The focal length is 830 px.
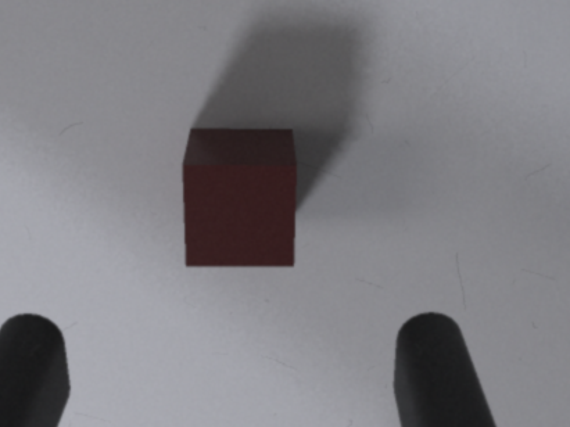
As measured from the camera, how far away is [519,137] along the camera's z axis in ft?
0.788

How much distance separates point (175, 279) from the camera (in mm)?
256

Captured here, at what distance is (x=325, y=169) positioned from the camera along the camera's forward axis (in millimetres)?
242

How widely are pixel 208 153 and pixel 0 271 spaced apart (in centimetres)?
8.3

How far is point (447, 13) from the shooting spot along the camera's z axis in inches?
8.84

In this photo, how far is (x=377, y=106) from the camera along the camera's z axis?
23.5cm

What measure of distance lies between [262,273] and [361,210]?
0.120ft

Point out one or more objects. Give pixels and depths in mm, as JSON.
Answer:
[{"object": "block", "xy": [239, 197], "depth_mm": 213}]

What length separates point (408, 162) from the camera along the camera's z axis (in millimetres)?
242

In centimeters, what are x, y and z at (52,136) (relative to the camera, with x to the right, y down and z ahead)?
(-6.6, -2.2, 23.5)

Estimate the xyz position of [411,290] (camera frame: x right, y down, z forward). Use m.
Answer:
(0.040, 0.024, 0.260)

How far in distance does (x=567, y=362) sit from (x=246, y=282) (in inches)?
4.35

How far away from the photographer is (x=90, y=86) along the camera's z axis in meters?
0.230

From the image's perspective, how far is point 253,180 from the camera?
21.2 centimetres
